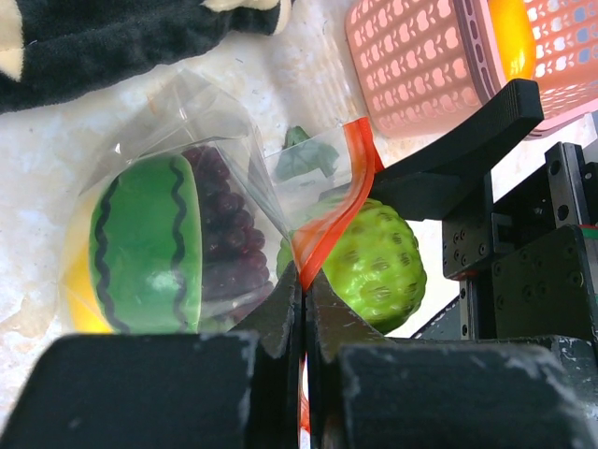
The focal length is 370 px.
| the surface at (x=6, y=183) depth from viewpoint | 0.270 m |
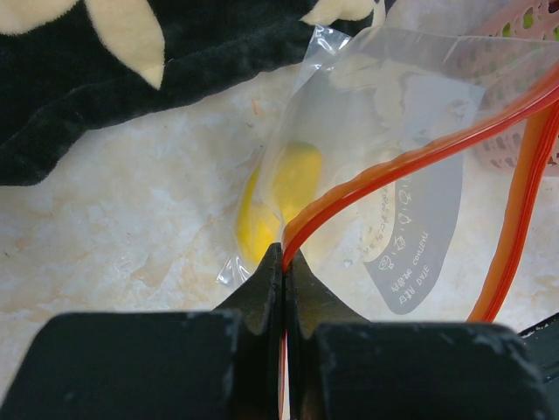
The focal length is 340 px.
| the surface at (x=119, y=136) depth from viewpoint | 0.330 m |
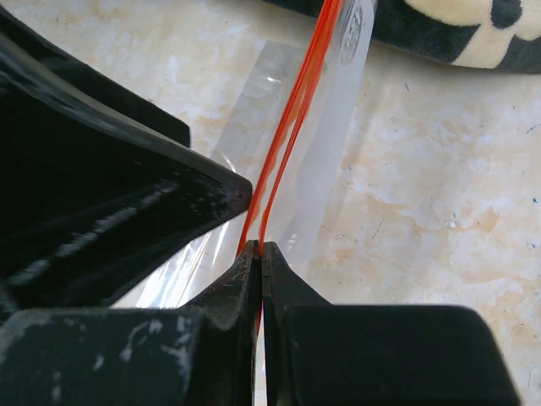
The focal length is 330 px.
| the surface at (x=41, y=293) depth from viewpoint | 0.081 m |
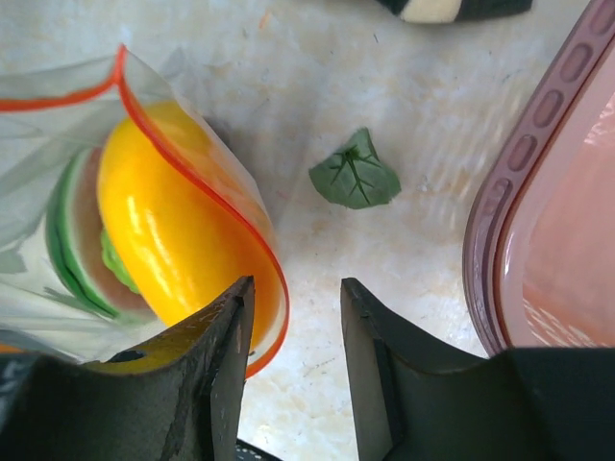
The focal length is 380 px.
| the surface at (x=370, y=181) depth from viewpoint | 0.294 m |
